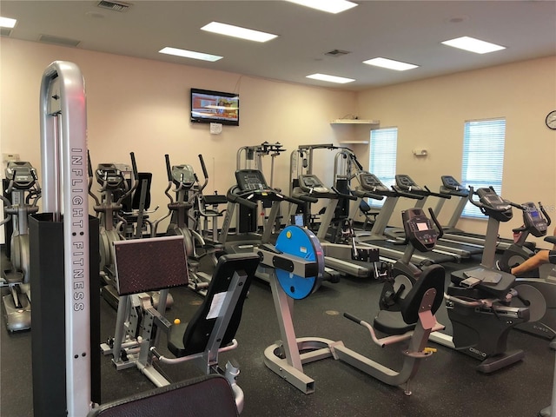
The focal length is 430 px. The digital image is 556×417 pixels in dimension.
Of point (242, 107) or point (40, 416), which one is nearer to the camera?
point (40, 416)

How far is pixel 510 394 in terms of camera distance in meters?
2.69

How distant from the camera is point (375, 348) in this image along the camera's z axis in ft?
10.9

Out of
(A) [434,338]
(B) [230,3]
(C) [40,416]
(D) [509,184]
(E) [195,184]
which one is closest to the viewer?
(C) [40,416]

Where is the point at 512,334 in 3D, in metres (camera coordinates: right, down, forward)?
(2.01, 1.08, 3.67)

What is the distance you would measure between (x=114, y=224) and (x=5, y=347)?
7.90 ft

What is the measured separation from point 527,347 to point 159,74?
21.3 feet

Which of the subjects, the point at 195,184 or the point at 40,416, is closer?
the point at 40,416

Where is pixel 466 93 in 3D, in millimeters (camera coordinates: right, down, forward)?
(3402, -2072, 7727)

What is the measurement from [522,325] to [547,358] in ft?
1.74

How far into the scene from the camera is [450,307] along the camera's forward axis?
10.7 ft

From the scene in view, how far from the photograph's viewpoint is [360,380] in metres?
2.82

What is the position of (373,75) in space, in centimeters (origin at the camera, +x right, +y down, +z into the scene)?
(180, -250, 803)

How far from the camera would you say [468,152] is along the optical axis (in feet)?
25.7

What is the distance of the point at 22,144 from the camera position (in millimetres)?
6133

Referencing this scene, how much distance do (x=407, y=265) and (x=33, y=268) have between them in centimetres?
263

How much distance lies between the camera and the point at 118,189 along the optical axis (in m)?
5.05

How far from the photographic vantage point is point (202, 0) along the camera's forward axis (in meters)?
4.40

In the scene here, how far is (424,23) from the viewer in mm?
5059

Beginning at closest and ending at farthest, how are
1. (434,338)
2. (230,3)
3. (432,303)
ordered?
(432,303), (434,338), (230,3)

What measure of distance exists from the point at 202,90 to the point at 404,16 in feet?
13.0

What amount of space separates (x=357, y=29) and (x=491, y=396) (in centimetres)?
427

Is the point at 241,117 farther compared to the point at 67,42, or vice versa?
the point at 241,117
